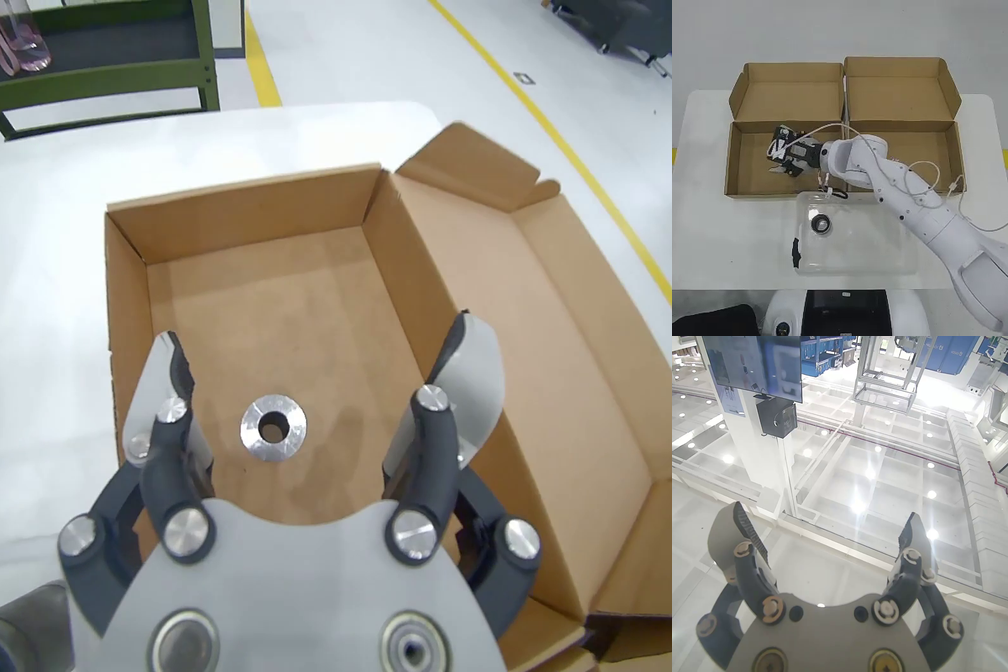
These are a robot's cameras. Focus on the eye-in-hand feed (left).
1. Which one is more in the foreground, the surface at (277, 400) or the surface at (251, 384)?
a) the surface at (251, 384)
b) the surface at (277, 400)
b
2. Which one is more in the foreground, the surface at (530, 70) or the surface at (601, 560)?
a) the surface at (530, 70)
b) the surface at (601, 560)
b
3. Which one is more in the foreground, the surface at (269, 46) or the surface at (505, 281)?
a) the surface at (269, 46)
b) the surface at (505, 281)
b
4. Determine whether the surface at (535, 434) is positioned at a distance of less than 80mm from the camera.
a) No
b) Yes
a
